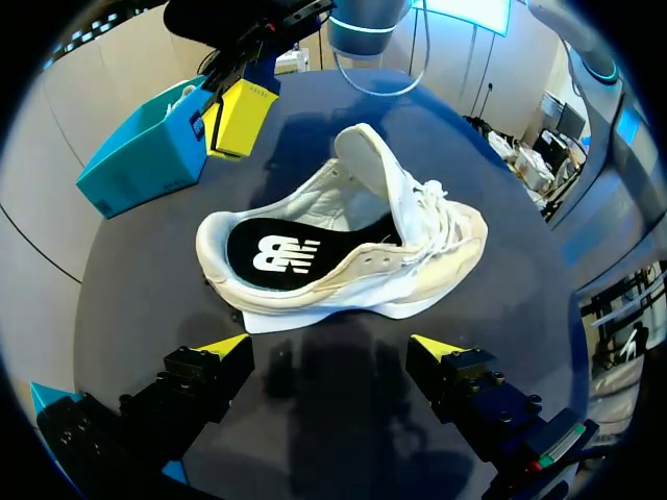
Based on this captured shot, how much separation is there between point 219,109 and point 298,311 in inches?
6.20

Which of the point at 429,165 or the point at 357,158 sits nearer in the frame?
the point at 357,158

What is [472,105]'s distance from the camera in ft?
5.073

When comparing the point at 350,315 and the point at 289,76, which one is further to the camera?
the point at 289,76

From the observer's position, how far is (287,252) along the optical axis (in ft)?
0.544

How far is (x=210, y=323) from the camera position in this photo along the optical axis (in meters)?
0.213

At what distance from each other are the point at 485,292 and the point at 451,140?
34.0cm

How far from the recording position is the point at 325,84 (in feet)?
1.761

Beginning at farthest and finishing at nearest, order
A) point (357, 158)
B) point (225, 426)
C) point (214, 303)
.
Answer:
point (214, 303)
point (225, 426)
point (357, 158)

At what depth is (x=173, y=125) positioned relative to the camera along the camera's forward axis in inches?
9.22

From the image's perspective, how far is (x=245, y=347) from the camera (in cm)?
9.1

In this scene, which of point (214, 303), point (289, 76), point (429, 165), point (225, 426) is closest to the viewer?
point (225, 426)

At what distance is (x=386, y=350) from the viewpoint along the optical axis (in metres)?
0.198

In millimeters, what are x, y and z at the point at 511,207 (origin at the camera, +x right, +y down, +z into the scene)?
(317, -84, 285)

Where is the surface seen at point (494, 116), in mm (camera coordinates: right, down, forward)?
(1809, -1543, 1555)

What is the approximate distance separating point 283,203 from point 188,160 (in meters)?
0.264

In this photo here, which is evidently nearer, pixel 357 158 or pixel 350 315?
pixel 357 158

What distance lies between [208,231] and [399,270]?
13.6 centimetres

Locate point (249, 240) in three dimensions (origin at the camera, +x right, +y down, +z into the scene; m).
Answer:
(-0.061, -0.011, 0.157)

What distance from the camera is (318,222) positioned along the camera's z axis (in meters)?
0.191

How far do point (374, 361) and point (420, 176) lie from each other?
0.904 ft

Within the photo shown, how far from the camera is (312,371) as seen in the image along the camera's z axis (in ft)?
0.624

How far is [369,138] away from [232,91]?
3.04 inches
